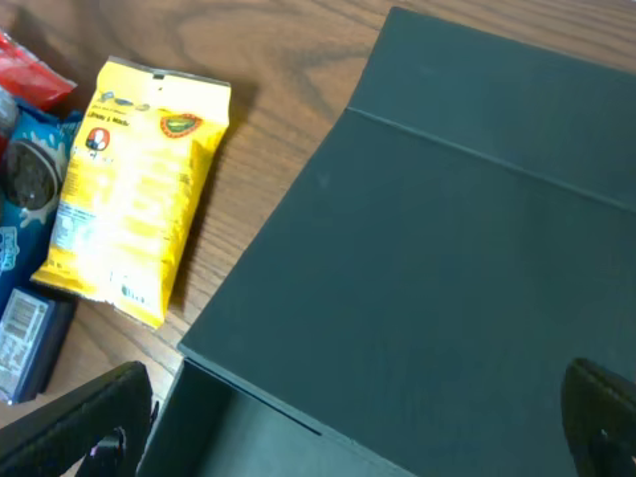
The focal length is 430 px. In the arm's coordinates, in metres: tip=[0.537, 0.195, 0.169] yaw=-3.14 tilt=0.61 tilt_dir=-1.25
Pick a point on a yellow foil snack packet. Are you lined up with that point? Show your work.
Yellow foil snack packet: at (155, 121)
Spot straight below the gripper: (400, 345)
Error right in the picture ≈ -0.169 m
Error up in the picture ≈ 0.139 m
Picture right, in the arm's axes = (cos(yaw), sin(yaw)) = (cos(-3.14), sin(-3.14)) = (-1.000, -0.002)
Picture up, in the arm's axes = (-sin(yaw), cos(yaw)) = (0.002, -1.000)
Move = error right × picture right + error up × picture up = -0.169 × (-1.000, -0.002) + 0.139 × (0.002, -1.000) = (0.169, -0.139) m
Target = tip + move = (0.537, 0.195) + (0.169, -0.139) = (0.706, 0.056) m
Length of the move = √(0.169² + (-0.139)²) = 0.219 m
Lined up (within 0.02 m)? 0.219 ≥ 0.02, so no
